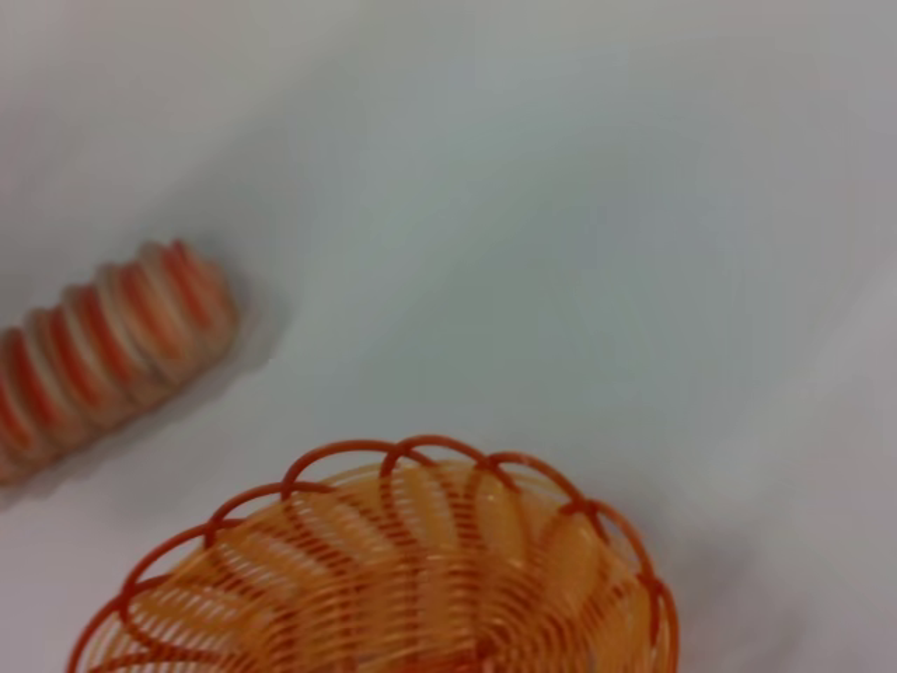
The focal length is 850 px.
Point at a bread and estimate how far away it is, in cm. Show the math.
Location: (98, 352)
Endpoints: (63, 292), (134, 419)
Span in pixels = sqrt((134 - 63)**2 + (419 - 292)**2) = 145 px
Real span ~ 6.2 cm
Depth = focal length * real span / span in pixels = 850 * 6.2 / 145 = 36.3 cm
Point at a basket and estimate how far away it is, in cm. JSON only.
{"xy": [408, 562], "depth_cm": 28.1}
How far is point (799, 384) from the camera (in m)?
0.285
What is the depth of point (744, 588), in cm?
26.0
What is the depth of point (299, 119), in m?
0.418
